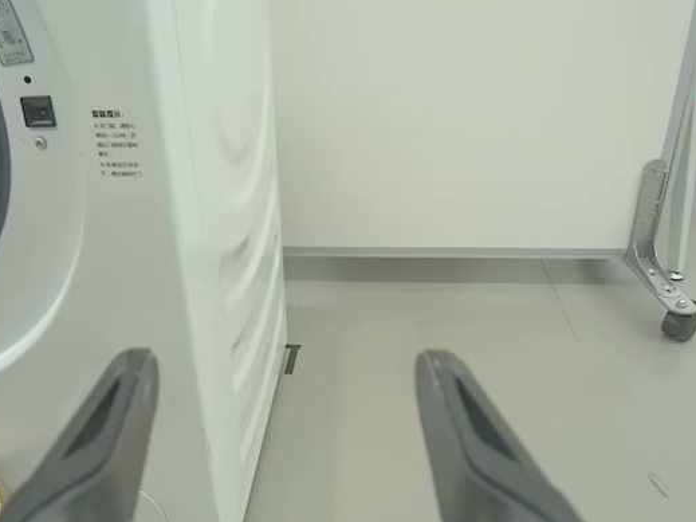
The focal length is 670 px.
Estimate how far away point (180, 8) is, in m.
0.423
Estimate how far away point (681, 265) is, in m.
1.051
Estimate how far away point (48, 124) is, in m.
0.428
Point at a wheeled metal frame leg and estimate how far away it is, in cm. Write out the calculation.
Pixel: (681, 318)
Opposite edges: (640, 187), (674, 339)
Size in pixels = sqrt((674 - 640)^2 + (339 - 187)^2) = 156 px
Actual size: about 23.2 cm
Distance from the camera = focal length * actual size / size in pixels = 670 * 23.2 / 156 = 99.6 cm
